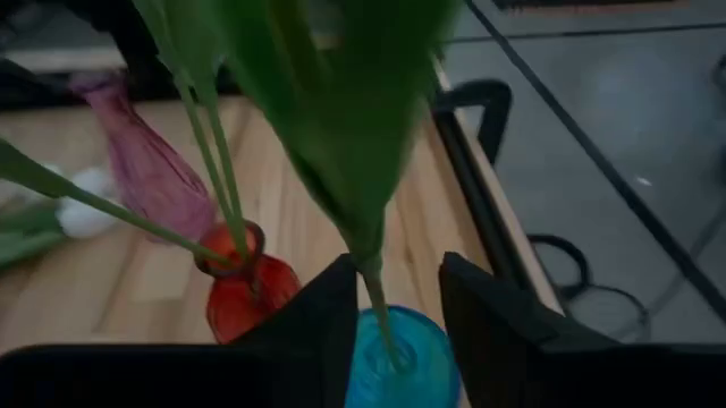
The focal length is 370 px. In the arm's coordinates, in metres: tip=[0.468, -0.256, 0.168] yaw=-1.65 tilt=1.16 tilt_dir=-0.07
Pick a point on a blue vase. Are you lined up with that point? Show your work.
Blue vase: pixel (407, 360)
Going straight down, the gripper lands at: (402, 267)
Error right in the image ≈ 0.007 m
Error up in the image ≈ 0.006 m, after correcting for the viewing angle (in raw pixels, the point is below the landing spot)
Image right, in the arm's axes = (cos(yaw), sin(yaw)) = (cos(-1.65), sin(-1.65)) = (-0.079, -0.997)
Image up, in the arm's axes = (-sin(yaw), cos(yaw)) = (0.997, -0.079)
Move = error right × image right + error up × image up = 0.007 × (-0.079, -0.997) + 0.006 × (0.997, -0.079) = (0.005, -0.007) m
Target = tip + move = (0.468, -0.256) + (0.005, -0.007) = (0.473, -0.263) m
Length of the move = √(0.005² + (-0.007)²) = 0.009 m
Lined up (within 0.02 m)? 0.009 < 0.02, so yes
